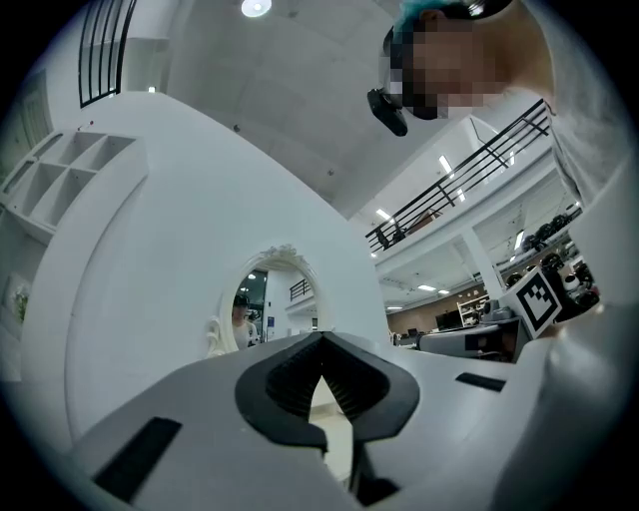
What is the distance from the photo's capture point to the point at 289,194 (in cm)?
115.0

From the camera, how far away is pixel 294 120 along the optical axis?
3050 mm

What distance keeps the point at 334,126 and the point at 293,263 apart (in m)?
4.150

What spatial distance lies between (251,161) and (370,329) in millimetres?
1631

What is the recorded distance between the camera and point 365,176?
163.23 inches

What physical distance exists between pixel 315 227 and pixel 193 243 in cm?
80.0

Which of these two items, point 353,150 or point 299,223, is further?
point 353,150

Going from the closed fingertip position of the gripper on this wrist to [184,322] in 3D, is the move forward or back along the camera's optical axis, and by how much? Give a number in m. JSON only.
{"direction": "forward", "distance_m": 0.340}

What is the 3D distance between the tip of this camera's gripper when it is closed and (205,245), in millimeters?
766

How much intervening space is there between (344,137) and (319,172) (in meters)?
1.259

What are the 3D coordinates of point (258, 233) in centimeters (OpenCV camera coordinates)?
(-34.6, -13.4, 82.2)

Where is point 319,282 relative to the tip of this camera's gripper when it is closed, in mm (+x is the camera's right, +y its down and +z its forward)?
(-6, 104, 774)

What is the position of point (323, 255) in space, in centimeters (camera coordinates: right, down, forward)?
(3.7, -1.0, 103.8)

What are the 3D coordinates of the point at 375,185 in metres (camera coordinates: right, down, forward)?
(1.802, -2.249, 4.311)

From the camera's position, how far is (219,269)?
24.35 inches

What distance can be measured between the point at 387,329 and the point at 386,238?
10.196 feet

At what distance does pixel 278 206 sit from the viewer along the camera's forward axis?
3.324ft

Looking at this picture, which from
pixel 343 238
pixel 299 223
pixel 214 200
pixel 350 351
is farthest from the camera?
pixel 343 238

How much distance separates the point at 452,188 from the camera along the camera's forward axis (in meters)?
2.580

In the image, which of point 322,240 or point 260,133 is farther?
point 260,133

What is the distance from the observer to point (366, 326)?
96.0 cm

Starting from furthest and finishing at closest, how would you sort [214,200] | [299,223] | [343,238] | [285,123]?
[285,123], [343,238], [299,223], [214,200]

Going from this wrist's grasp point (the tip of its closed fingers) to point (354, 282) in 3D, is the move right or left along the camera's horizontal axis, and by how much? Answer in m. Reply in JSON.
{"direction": "right", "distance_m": 0.263}

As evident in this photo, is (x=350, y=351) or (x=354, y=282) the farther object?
(x=354, y=282)

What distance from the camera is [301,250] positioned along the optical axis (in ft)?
3.084

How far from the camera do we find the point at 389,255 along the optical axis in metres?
3.281

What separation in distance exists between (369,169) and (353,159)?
0.563 metres
